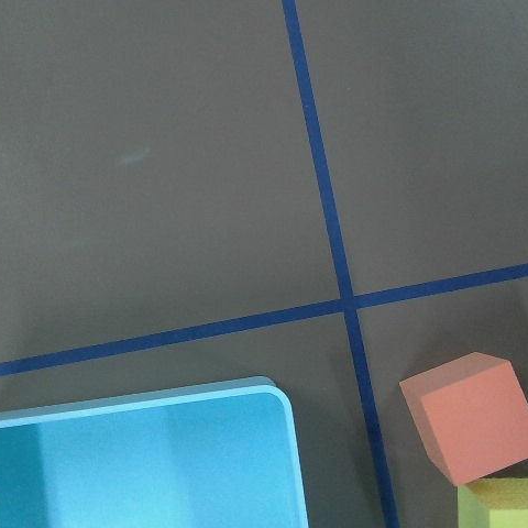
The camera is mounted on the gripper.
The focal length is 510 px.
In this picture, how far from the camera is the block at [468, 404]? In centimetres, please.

32.9 cm

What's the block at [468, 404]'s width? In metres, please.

0.075 m

